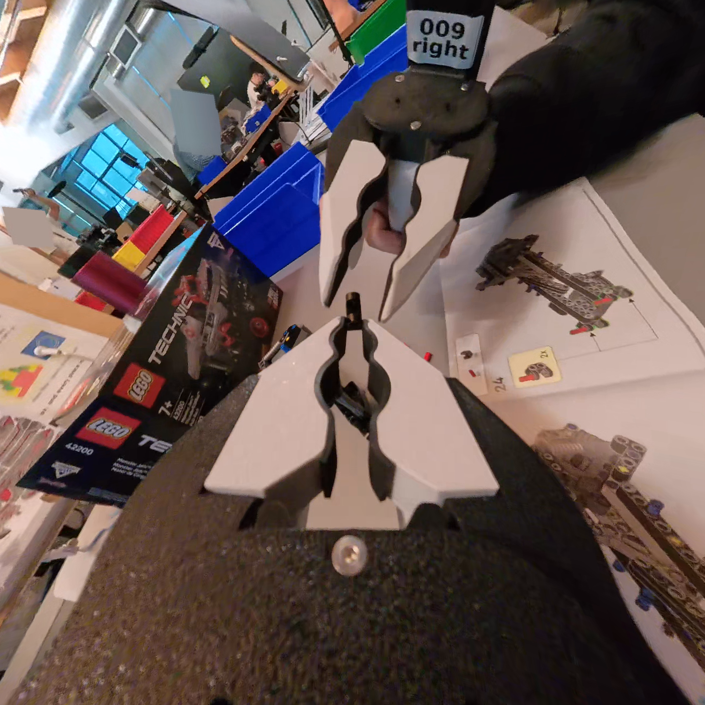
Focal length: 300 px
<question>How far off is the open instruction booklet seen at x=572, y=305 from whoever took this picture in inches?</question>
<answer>7.7 inches</answer>
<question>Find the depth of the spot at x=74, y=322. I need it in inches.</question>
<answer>13.6 inches</answer>
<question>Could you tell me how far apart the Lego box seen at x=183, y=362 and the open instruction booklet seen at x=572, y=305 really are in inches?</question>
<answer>12.7 inches</answer>
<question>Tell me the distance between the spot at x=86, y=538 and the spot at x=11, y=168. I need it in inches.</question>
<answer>299.8 inches</answer>
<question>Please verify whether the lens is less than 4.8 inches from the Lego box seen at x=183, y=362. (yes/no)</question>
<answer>no</answer>
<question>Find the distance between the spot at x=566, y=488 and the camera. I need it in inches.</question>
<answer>5.3 inches</answer>
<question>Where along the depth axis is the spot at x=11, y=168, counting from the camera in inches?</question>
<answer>191.0 inches</answer>
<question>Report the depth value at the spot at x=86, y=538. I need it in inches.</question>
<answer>15.4 inches</answer>
